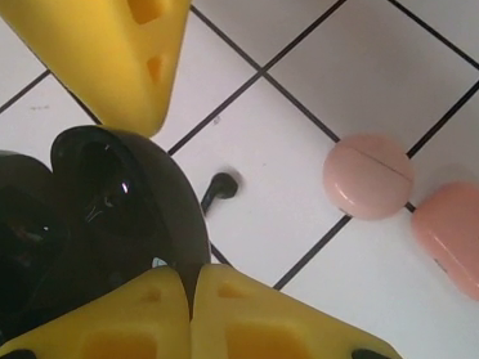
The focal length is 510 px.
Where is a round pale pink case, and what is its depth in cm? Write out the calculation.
Position in the image: (370, 175)
Opposite edges: (323, 176), (413, 176)
Size in the image = 413 - 323 = 90 px
Actual size ≈ 4.9 cm
Depth = focal length × actual size / size in the image = 510 × 4.9 / 90 = 27.8 cm
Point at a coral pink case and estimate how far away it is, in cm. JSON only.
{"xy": [471, 241], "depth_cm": 26.4}
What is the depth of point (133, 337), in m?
0.071
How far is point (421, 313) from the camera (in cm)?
27.2
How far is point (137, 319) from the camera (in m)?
0.072
